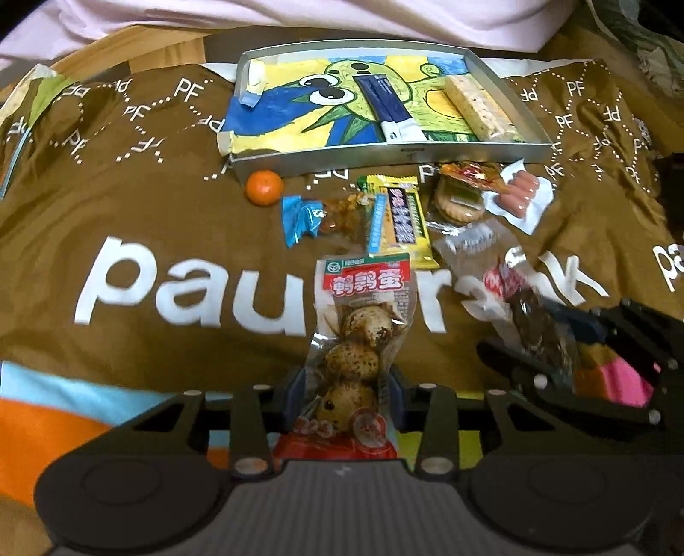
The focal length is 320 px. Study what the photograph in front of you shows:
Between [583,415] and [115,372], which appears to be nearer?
[583,415]

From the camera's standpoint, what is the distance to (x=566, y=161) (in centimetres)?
32.4

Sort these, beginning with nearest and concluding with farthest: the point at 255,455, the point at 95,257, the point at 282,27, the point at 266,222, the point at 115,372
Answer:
the point at 255,455 → the point at 115,372 → the point at 95,257 → the point at 266,222 → the point at 282,27

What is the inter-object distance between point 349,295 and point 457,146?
0.195 m

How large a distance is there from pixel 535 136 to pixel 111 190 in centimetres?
45.2

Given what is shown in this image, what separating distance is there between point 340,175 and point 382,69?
0.227m

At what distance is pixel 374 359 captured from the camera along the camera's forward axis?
0.151 meters

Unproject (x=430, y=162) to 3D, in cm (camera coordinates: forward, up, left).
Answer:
(29.5, 13.7, -8.8)

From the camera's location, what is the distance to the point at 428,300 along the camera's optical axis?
211 mm

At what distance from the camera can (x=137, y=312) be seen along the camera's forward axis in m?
0.166

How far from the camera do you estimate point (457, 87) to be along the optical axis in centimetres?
31.7

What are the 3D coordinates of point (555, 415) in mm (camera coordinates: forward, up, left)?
(109, -52, -93)

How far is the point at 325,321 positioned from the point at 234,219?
0.395ft

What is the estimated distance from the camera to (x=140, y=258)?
7.30 inches

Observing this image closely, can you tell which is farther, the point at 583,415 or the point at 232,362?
the point at 232,362

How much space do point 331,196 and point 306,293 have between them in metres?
0.113

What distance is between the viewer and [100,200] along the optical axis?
19.2 centimetres

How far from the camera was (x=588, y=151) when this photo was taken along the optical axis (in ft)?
1.053

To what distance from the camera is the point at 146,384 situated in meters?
0.147

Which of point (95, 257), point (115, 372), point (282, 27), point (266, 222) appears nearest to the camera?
point (115, 372)

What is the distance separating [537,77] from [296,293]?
1.680 feet

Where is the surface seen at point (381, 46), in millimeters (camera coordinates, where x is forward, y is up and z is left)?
(362, 372, -56)
